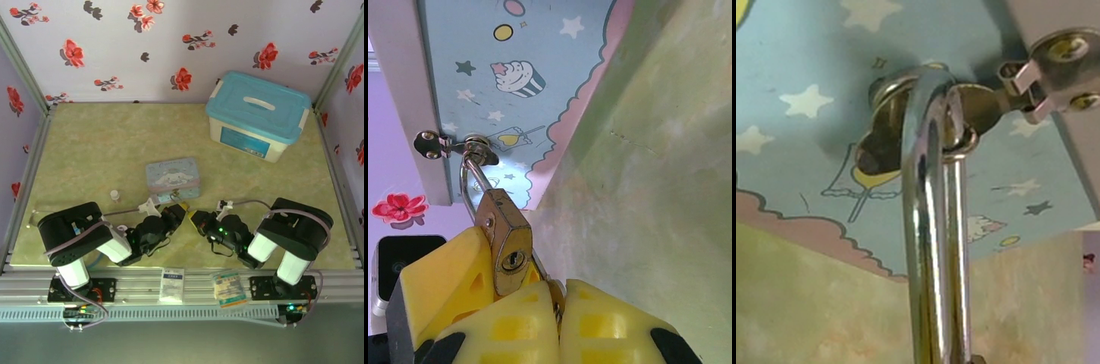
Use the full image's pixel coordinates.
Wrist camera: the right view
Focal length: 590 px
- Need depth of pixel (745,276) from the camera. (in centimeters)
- Looks like 14.8 cm.
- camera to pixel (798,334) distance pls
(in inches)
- About 6.4 in.
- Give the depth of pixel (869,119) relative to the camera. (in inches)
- 3.3 in, roughly.
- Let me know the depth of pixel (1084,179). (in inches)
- That's 4.5 in.
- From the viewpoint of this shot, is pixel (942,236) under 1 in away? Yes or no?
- no
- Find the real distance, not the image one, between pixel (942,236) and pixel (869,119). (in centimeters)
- Looks like 2.4 cm.
